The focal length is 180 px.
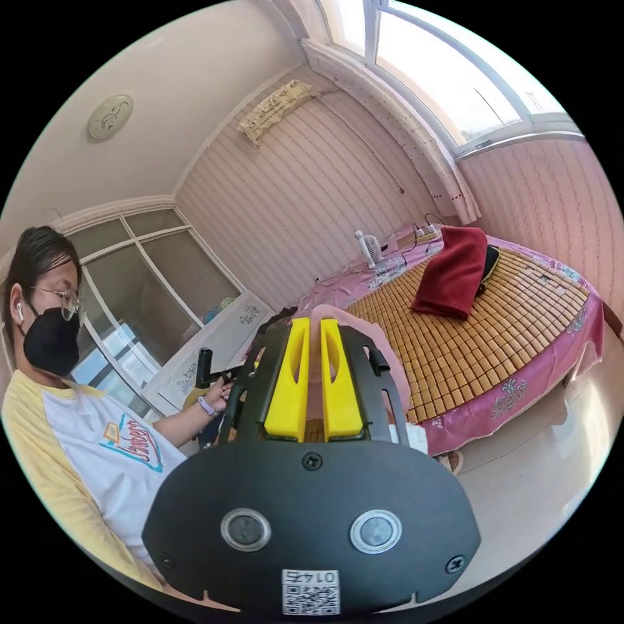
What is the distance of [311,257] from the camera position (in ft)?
6.568

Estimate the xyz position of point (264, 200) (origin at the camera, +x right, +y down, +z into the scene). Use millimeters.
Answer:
(-568, -1306, 1745)

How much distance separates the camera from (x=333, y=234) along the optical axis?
183.2cm

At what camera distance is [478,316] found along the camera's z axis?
0.378 metres

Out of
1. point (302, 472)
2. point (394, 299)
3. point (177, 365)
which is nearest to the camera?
point (302, 472)

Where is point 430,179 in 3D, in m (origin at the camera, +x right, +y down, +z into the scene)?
(1.029, -1.234, 1.156)

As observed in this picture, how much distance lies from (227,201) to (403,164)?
6.555 ft

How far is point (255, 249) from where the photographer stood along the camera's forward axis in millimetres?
2062

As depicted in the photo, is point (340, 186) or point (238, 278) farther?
point (238, 278)

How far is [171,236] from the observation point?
5.766ft

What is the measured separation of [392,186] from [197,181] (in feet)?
7.708

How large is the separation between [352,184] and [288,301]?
1.568 meters

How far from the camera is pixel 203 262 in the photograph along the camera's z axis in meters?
2.048

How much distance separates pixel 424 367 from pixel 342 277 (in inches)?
51.40

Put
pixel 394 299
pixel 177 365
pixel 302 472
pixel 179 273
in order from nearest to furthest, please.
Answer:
1. pixel 302 472
2. pixel 394 299
3. pixel 177 365
4. pixel 179 273

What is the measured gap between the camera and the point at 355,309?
0.958m

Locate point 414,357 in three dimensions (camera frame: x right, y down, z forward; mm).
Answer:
(274, 109, 457)

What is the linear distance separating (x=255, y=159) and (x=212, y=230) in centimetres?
103.8

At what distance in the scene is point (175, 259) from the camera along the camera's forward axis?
68.36 inches

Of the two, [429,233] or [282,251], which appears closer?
[429,233]

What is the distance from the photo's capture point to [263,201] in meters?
1.749

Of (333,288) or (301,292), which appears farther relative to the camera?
(301,292)

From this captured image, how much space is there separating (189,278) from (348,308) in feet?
6.187
